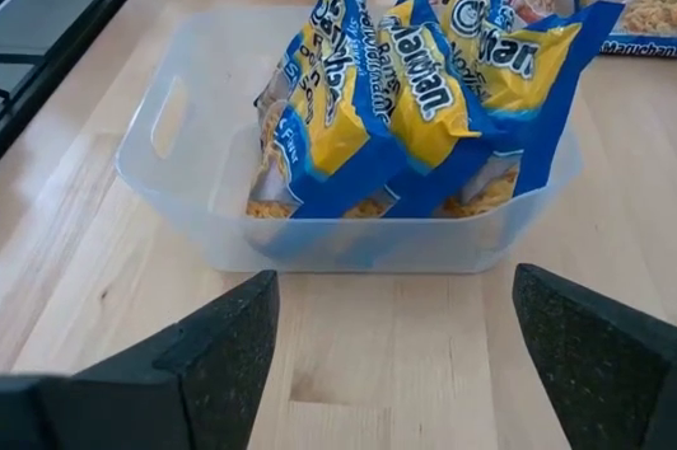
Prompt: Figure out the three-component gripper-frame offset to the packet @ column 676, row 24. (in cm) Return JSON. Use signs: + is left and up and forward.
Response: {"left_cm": -24.1, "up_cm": 8.8, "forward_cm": 26.3}

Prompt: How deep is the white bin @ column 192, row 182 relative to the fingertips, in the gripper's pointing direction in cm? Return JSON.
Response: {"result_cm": 16.2}

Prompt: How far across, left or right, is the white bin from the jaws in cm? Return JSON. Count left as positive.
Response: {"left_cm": 11.5}

